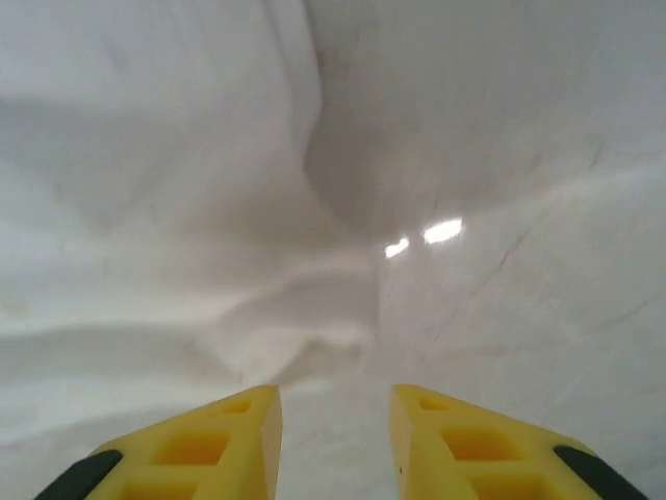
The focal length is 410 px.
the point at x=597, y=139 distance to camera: 11.2 cm.
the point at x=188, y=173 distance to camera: 11.3 cm.
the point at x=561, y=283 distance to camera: 13.2 cm.
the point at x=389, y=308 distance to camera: 13.5 cm.
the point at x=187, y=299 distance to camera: 13.0 cm.
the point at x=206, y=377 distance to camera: 14.4 cm.
